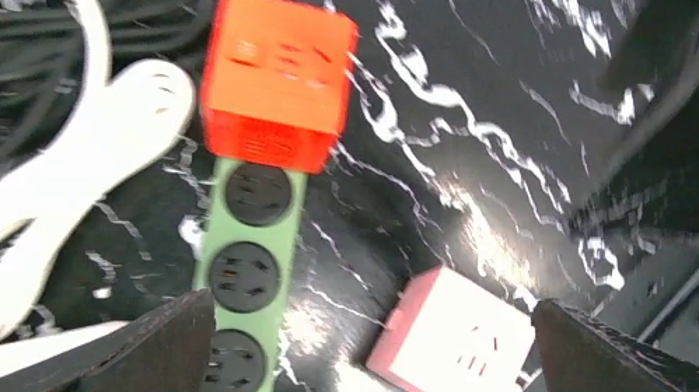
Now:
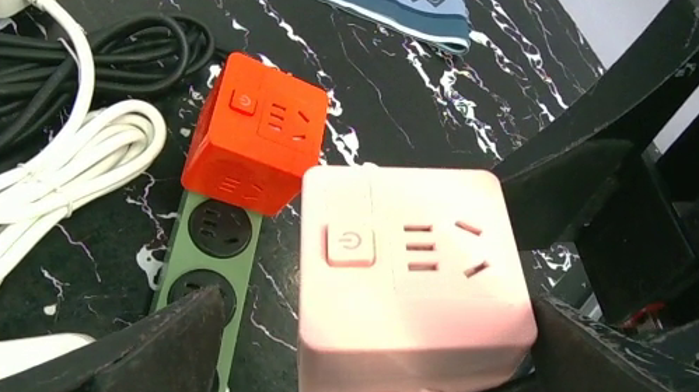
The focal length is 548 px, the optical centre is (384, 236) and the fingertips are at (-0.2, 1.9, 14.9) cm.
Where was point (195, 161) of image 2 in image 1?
[211, 126]
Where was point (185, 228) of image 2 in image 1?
[222, 197]
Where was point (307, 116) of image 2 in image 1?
[328, 55]
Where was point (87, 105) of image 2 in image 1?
[103, 76]
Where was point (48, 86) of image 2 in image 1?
[63, 61]
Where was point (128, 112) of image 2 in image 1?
[150, 76]
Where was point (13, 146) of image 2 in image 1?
[43, 130]
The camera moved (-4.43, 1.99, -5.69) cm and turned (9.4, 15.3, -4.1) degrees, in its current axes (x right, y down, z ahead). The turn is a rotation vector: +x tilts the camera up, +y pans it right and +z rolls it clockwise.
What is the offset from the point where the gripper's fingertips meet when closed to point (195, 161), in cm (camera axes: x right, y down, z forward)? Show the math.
In image 1: (211, 126)
Lens distortion: small
Corrected for the turn = (211, 126) rotated by (-9.4, -15.3, 4.1) degrees = (43, 191)
Parallax in x = 43 − 195 = -152 px
Pixels from centre = 43 − 384 = -341 px
Depth = (focal length × move right − pixels from centre × move ahead) / parallax = (548 × (-4.43) − (-341) × (-5.69)) / (-152) = (-2427.64 − 1940.29) / (-152) = -4367.93 / (-152) = 28.7 cm
Right of the camera = (x − centre x) × depth / focal length = (195 − 384) × 28.7 / 548 = -9.9 cm
Down from the camera = (y − centre y) × depth / focal length = (161 − 236) × 28.7 / 548 = -3.9 cm
Offset = (right, down, depth) − fingertips = (-9.9, -3.9, 28.7) − (-0.2, 1.9, 14.9) = (-9.7, -5.8, 13.8) cm
Between the fingers? no
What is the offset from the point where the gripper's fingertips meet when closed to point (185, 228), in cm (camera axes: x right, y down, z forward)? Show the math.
In image 1: (222, 197)
Lens distortion: small
Corrected for the turn = (222, 197) rotated by (-9.4, -15.3, 4.1) degrees = (45, 270)
Parallax in x = 45 − 185 = -140 px
Pixels from centre = 45 − 384 = -339 px
Depth = (focal length × move right − pixels from centre × move ahead) / parallax = (548 × (-4.43) − (-339) × (-5.69)) / (-140) = (-2427.64 − 1928.91) / (-140) = -4356.55 / (-140) = 31.1 cm
Right of the camera = (x − centre x) × depth / focal length = (185 − 384) × 31.1 / 548 = -11.3 cm
Down from the camera = (y − centre y) × depth / focal length = (228 − 236) × 31.1 / 548 = -0.5 cm
Offset = (right, down, depth) − fingertips = (-11.3, -0.5, 31.1) − (-0.2, 1.9, 14.9) = (-11.1, -2.4, 16.2) cm
Between the fingers? no
